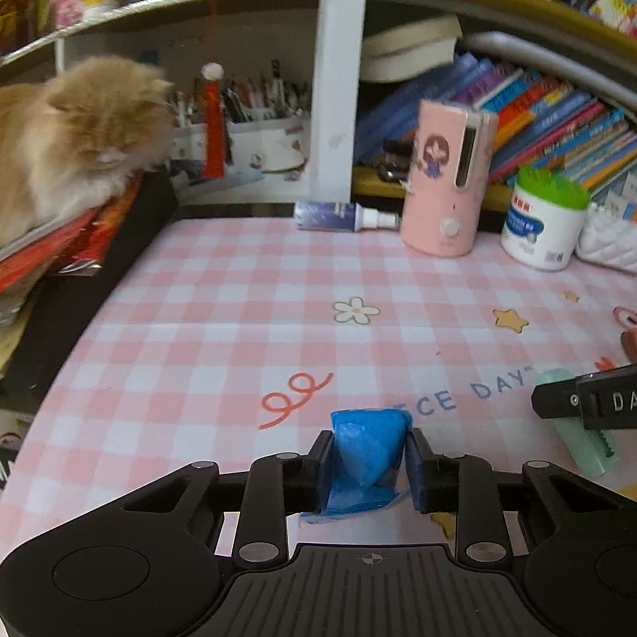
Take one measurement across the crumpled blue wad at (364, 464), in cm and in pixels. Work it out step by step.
True span ≈ 4.0 cm
Endpoints: (357, 513), (373, 409)
Span in the image = sqrt((373 - 357)^2 + (513 - 409)^2) = 105 px
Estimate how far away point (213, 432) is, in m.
0.23
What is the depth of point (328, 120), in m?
0.38
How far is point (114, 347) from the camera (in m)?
0.27
